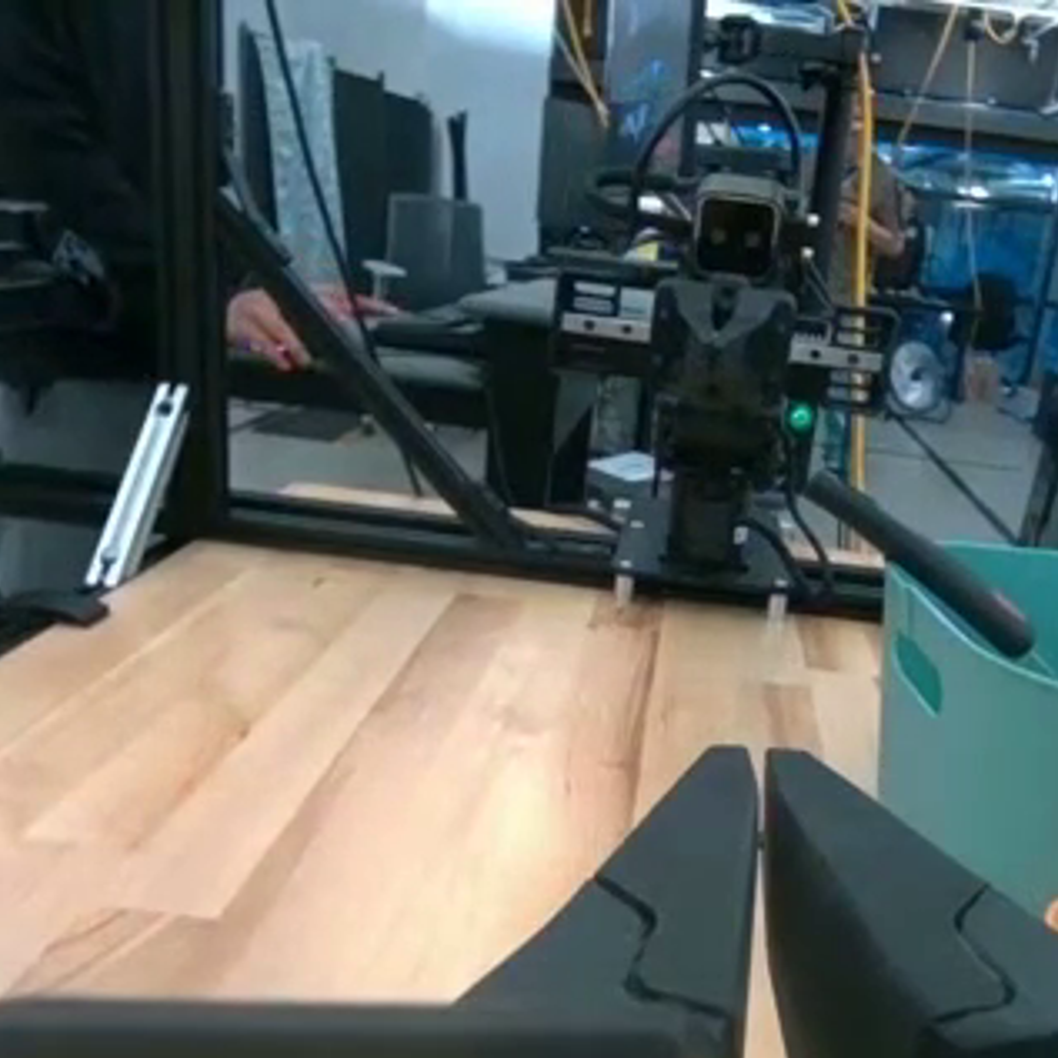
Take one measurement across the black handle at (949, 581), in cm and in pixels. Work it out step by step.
Real size ~ 11.6 cm
Edge pixels: (819, 475), (1028, 646)
Apparent size = sqrt((1028 - 819)**2 + (646 - 475)**2) = 270 px
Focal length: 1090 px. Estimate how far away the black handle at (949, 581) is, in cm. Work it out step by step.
Distance = focal length * real size / apparent size = 1090 * 11.6 / 270 = 46.8 cm
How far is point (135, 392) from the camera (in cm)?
82.1
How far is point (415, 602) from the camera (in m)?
0.702
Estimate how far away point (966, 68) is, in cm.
560.1
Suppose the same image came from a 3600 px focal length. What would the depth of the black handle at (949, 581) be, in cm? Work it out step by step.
Distance = focal length * real size / apparent size = 3600 * 11.6 / 270 = 154.7 cm
